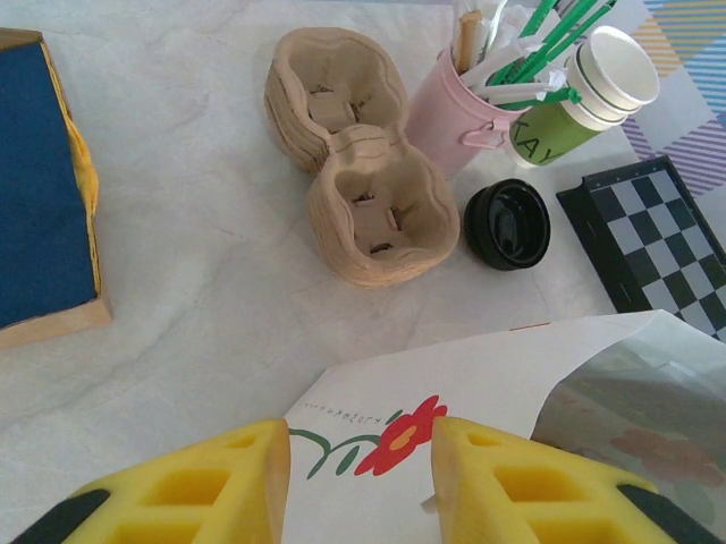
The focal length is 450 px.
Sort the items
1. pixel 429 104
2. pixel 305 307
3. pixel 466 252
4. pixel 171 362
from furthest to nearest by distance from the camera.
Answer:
pixel 466 252 > pixel 429 104 > pixel 305 307 > pixel 171 362

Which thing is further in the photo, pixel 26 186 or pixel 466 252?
pixel 466 252

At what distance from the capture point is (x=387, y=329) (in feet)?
1.304

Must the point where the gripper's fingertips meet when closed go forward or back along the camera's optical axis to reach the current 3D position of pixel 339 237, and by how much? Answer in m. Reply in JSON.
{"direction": "forward", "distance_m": 0.224}

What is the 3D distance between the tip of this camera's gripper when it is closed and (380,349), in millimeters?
297

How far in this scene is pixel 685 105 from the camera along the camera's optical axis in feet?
2.067

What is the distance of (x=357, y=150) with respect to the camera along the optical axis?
341 millimetres

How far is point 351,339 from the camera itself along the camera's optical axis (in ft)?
1.251

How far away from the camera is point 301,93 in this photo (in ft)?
1.120

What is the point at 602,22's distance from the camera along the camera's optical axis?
2.285ft

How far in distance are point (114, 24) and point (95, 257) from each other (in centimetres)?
25.1

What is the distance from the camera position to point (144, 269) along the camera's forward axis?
1.113 feet

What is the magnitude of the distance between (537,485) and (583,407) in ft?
0.416

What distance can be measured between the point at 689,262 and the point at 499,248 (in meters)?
0.281

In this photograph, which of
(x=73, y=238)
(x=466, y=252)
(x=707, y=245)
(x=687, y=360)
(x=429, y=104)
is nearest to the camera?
(x=687, y=360)

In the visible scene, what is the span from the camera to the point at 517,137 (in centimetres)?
51.1

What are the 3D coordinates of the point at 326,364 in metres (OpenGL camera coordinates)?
(-0.025, -0.075, -0.367)

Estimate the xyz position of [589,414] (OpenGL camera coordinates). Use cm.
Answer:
(9.5, -5.7, -18.0)

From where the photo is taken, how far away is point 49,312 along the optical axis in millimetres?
261

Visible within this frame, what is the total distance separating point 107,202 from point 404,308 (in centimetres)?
26.3

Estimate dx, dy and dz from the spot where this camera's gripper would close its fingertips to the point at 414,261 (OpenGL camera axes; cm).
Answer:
(4.2, 4.4, -24.0)

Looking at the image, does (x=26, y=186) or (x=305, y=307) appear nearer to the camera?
(x=26, y=186)

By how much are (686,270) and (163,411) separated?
0.573m

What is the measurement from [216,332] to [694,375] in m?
0.297

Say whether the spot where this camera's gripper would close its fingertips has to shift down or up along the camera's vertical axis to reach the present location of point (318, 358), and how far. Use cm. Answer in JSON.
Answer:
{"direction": "down", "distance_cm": 3.5}

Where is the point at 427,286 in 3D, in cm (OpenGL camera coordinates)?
(6.7, -1.2, -42.8)

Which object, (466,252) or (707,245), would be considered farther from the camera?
(707,245)
